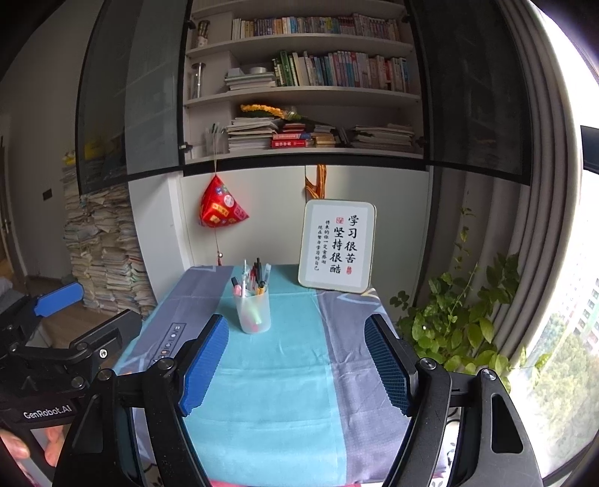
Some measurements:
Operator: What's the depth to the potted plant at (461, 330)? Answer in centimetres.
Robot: 55.6
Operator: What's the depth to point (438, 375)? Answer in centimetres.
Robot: 6.6
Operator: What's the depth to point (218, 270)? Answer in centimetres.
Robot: 73.2
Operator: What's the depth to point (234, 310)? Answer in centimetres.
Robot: 53.5
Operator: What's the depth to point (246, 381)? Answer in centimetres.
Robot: 34.8
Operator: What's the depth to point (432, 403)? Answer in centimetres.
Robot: 5.4
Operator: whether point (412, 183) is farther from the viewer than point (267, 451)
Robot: Yes
